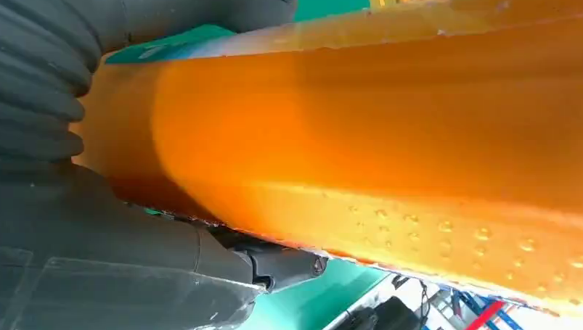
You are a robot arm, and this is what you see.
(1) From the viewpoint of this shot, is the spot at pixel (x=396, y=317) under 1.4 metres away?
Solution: Yes
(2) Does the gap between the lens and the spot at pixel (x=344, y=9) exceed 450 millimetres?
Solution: No
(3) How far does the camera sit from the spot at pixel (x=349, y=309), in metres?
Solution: 0.791 metres
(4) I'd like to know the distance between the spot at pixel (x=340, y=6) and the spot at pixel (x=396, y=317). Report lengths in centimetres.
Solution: 87.1 centimetres
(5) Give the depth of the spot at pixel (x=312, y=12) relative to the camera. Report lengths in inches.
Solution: 10.7 inches
